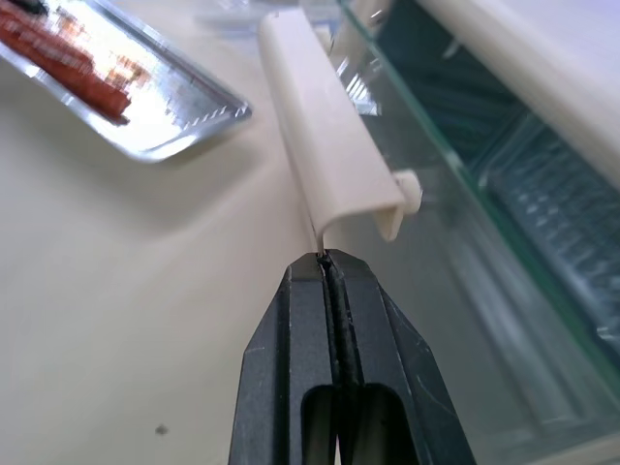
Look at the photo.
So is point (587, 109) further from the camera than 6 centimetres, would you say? Yes
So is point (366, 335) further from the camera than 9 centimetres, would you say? No
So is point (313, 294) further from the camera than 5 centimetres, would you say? Yes
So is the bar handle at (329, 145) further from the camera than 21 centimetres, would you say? No
